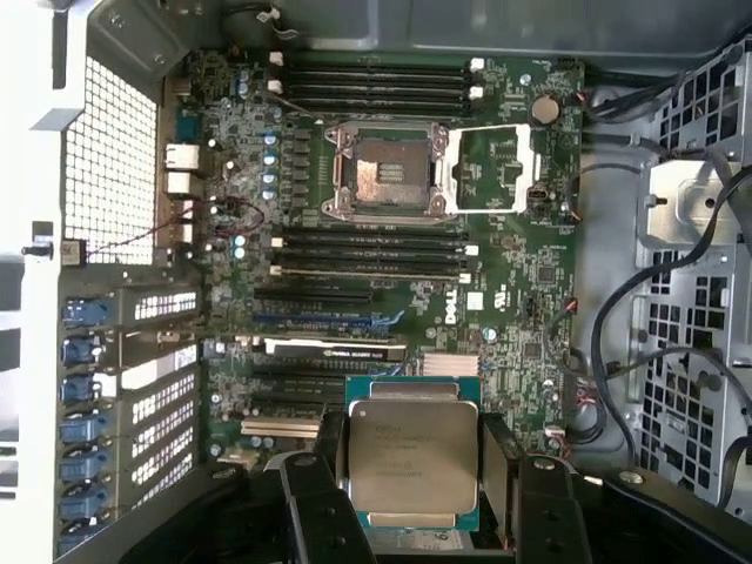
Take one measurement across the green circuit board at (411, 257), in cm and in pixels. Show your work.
Real span ≈ 28.7 cm
Opposite edges: (201, 256), (573, 259)
Span in the image = √((573 − 201)² + (259 − 256)²) = 372 px
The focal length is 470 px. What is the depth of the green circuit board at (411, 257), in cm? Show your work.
Distance = focal length × real span ÷ span in the image = 470 × 28.7 ÷ 372 = 36.3 cm
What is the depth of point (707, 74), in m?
0.304
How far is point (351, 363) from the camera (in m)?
0.360
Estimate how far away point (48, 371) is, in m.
0.213
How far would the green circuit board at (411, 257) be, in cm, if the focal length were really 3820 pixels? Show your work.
Distance = focal length × real span ÷ span in the image = 3820 × 28.7 ÷ 372 = 294.7 cm
